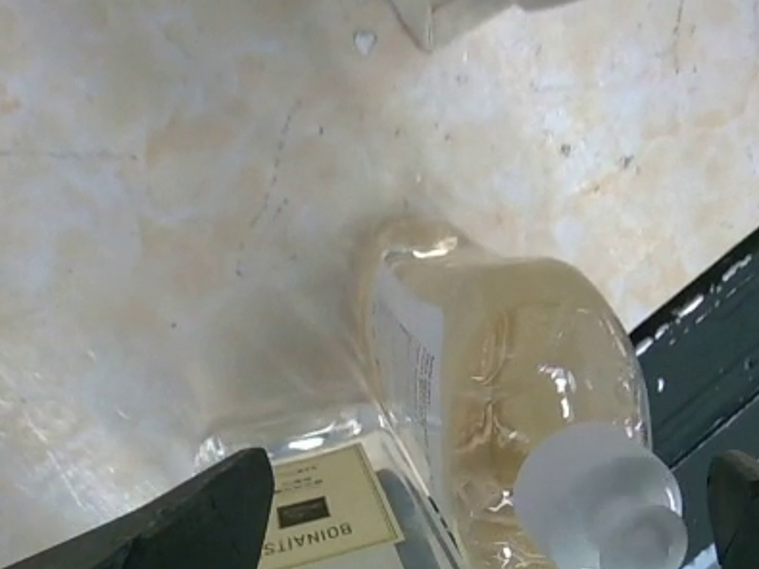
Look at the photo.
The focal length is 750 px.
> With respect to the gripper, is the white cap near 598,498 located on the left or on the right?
right
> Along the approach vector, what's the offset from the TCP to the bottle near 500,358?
2.9 centimeters
